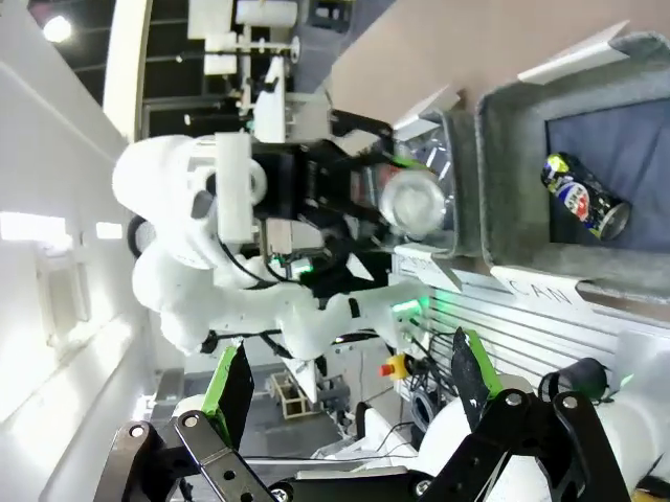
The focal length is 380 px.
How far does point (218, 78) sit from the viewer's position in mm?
5658

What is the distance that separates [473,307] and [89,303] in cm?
349.9

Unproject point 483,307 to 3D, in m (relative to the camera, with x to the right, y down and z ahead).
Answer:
(0.332, 0.114, 0.809)

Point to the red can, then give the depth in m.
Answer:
[412, 200], 0.283 m

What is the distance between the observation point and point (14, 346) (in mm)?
1641

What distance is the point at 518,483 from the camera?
235 millimetres

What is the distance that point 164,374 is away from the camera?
5.658 metres

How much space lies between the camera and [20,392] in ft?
5.232

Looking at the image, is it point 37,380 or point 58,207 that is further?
point 58,207

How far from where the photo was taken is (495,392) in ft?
0.360

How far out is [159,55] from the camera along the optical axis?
17.450 feet

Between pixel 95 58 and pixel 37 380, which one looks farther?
pixel 95 58

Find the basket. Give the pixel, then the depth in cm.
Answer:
(501, 137), 44.7 cm

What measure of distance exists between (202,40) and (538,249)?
6696 mm

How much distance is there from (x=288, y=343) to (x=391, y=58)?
76.7cm

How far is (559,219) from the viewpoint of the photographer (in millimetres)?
426

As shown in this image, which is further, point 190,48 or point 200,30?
point 190,48

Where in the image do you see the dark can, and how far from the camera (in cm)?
(586,200), 34.3 cm

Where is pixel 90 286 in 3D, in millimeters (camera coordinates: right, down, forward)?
(-2390, 280, 3183)

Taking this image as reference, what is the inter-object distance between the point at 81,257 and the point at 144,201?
3.390m
